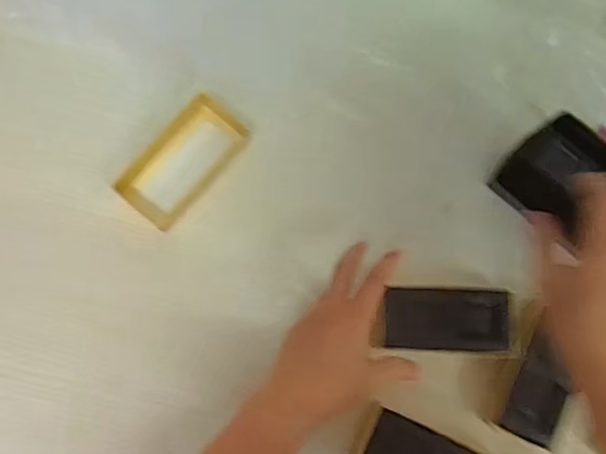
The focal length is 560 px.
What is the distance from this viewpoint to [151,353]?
19.05 inches

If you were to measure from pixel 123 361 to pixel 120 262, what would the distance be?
8.5 cm

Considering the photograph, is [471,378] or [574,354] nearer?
[574,354]

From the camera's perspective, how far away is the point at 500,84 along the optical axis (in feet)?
1.737

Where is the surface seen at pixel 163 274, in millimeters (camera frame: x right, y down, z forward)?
(-122, 42, 490)

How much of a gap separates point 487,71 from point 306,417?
360mm

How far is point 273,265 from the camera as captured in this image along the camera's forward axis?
1.631 ft

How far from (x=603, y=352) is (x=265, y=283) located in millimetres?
267

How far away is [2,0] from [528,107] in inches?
19.43

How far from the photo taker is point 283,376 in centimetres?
37.3

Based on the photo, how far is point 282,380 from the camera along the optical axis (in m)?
0.371

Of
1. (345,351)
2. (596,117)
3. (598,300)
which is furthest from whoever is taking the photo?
(596,117)

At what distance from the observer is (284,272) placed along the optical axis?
0.497 m

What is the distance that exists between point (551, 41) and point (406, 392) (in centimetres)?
36.2

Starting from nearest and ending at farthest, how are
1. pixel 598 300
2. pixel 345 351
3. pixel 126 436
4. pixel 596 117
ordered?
pixel 598 300, pixel 345 351, pixel 126 436, pixel 596 117

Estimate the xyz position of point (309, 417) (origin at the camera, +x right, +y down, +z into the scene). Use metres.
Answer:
(0.005, 0.127, 0.373)

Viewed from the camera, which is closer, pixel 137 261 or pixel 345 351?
pixel 345 351

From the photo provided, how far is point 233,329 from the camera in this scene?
0.491 m

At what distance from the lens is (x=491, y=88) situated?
0.528 metres

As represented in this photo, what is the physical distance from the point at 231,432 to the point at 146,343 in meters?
0.163

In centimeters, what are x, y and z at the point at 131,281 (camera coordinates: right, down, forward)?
(-15.0, 4.8, 48.8)

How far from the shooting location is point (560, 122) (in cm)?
45.3

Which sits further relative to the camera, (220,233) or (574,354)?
(220,233)
